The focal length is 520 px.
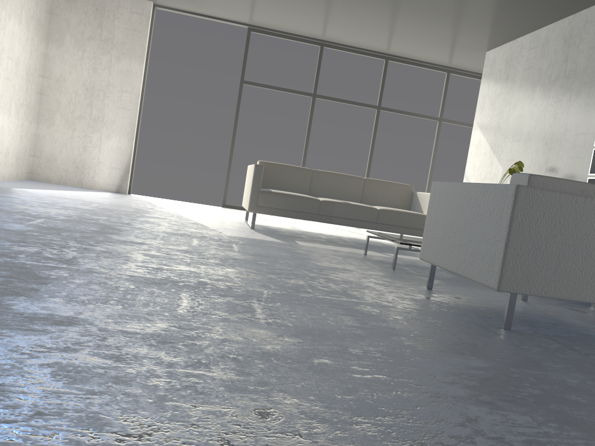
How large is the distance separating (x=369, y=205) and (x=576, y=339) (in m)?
3.24

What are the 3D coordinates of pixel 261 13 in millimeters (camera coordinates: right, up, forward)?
(-443, 2602, 6382)

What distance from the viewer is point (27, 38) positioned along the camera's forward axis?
5.81 m

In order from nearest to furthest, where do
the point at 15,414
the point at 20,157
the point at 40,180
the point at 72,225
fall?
the point at 15,414 → the point at 72,225 → the point at 20,157 → the point at 40,180

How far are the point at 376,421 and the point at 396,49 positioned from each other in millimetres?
6669

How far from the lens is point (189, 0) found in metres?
6.33

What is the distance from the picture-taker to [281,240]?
414cm

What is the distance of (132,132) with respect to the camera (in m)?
6.71

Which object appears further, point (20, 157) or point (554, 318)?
point (20, 157)

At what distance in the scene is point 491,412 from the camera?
1.20m

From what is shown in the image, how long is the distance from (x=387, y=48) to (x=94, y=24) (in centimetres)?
383

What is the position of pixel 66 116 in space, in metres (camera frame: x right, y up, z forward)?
(-2.94, 1.36, 6.55)

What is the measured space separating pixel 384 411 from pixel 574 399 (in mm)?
628

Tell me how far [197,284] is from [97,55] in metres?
5.51

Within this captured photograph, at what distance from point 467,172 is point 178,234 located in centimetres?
434

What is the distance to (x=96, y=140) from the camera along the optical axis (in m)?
6.64

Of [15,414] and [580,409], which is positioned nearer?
[15,414]

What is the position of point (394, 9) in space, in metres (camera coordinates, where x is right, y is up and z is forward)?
(1.05, 2.31, 5.56)

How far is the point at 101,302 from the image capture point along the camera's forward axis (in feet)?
5.24

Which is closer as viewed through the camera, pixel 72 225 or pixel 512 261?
pixel 512 261

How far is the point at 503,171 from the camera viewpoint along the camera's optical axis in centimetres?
577

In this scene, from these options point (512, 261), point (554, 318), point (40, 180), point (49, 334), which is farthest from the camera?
point (40, 180)

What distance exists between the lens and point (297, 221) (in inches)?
264
